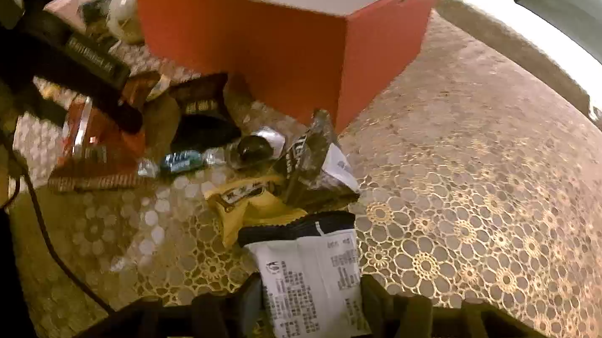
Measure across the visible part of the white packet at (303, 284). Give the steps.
Real size ~ 4.1 cm
Endpoints: (264, 292), (360, 273)
Size in the image = sqrt((360 - 264)**2 + (292 - 273)**2) = 98 px
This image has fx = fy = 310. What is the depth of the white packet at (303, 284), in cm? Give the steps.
Depth = focal length * real size / size in the image = 310 * 4.1 / 98 = 13.0 cm
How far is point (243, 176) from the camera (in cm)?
22.4
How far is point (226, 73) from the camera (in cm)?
25.6
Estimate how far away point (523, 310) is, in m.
0.18
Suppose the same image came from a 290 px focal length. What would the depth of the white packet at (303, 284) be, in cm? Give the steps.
Depth = focal length * real size / size in the image = 290 * 4.1 / 98 = 12.1 cm
